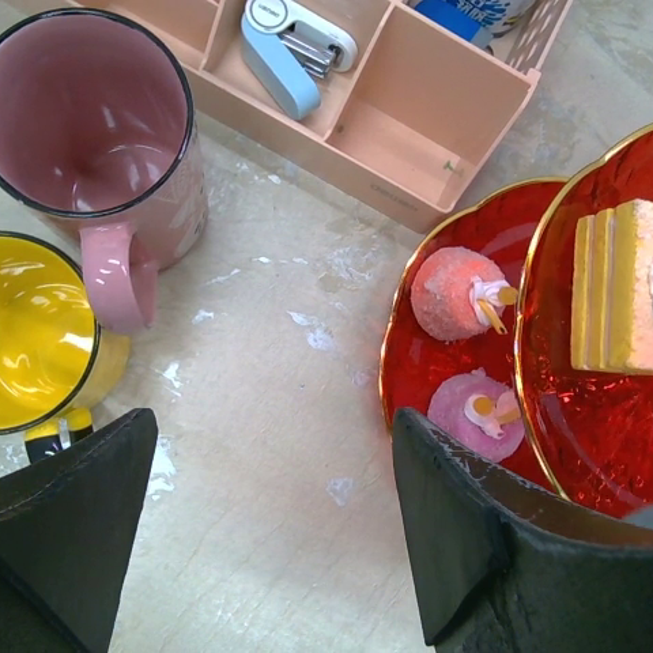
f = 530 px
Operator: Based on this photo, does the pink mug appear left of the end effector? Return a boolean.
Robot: True
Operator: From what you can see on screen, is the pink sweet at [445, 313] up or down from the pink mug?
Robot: down
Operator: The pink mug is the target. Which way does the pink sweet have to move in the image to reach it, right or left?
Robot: left
